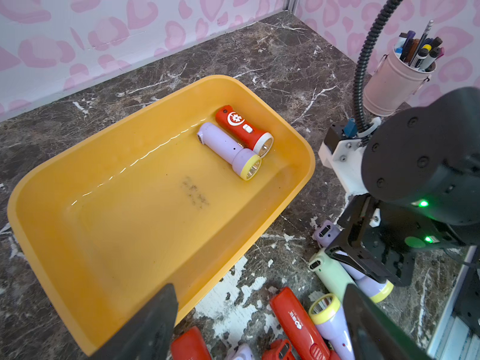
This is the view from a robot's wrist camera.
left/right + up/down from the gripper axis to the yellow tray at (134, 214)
Left: 18.9 centimetres and down: 9.6 centimetres.
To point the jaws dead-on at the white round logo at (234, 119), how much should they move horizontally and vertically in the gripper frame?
Left: 4.6 centimetres and up: 1.1 centimetres.
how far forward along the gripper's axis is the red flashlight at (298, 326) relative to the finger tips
8.2 centimetres.
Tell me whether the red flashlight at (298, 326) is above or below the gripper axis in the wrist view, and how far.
Down: 17.6 centimetres.
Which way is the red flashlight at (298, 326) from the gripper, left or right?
Right.
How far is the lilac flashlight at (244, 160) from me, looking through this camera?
32.3 centimetres.
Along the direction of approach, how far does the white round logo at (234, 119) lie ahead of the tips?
31.6 centimetres.
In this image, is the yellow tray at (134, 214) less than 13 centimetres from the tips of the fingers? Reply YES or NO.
NO.
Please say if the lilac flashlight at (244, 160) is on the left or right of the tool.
Left.
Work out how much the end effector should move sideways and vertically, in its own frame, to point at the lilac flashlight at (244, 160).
Left: 2.4 centimetres and down: 3.4 centimetres.
